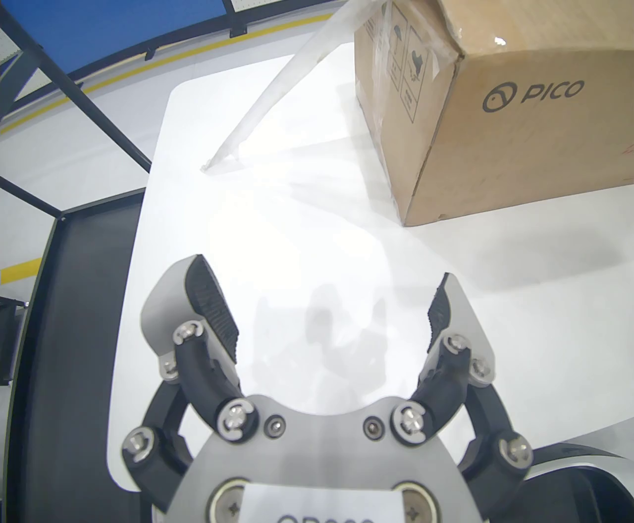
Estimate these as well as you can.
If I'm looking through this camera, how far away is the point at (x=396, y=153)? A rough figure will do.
9in.
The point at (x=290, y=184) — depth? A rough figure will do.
12in.
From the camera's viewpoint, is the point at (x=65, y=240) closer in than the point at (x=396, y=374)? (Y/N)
N.
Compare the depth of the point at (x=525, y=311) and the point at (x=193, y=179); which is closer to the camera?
The point at (x=525, y=311).
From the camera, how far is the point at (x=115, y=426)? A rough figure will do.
8in.
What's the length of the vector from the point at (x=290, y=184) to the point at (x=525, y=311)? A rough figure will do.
11in.
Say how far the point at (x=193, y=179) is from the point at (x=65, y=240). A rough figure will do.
22in.
